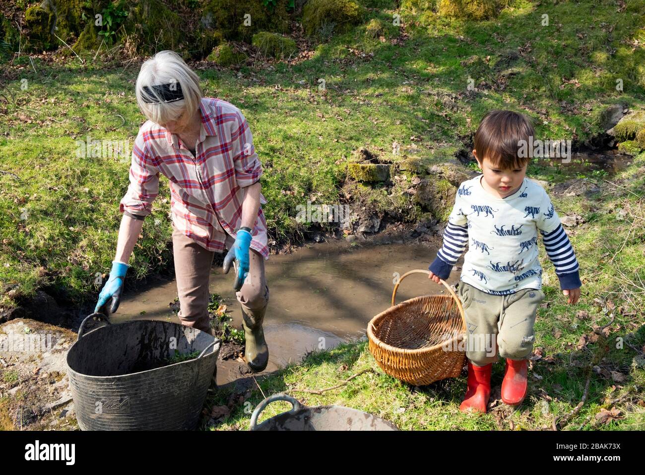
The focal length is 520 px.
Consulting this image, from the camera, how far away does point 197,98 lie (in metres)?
2.86

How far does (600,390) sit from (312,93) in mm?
7870

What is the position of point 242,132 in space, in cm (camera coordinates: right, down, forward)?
(-49, -64, 316)

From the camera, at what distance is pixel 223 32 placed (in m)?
11.3

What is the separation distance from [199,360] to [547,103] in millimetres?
9469

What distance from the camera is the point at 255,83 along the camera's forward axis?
1014 centimetres

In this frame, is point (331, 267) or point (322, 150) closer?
point (331, 267)

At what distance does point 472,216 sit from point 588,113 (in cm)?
843

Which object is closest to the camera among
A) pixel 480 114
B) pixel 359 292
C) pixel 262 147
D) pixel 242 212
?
pixel 242 212

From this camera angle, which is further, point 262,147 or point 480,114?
point 480,114

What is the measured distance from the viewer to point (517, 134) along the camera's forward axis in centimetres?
260

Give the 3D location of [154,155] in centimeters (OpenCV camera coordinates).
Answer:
(-101, -49, 311)

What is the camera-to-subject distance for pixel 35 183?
598 cm

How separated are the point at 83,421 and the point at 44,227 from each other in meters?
3.12

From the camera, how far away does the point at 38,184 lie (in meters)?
5.95

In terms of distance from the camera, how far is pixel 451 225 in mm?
3104

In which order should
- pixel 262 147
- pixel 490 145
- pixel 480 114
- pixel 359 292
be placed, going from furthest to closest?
pixel 480 114
pixel 262 147
pixel 359 292
pixel 490 145

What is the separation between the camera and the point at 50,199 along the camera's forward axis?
18.8ft

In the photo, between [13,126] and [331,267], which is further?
[13,126]

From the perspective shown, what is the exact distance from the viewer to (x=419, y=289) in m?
5.27

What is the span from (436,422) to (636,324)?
177cm

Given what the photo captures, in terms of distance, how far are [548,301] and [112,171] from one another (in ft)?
16.8

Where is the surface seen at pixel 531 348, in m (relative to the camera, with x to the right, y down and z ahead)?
(1.15, 0.61, 2.84)
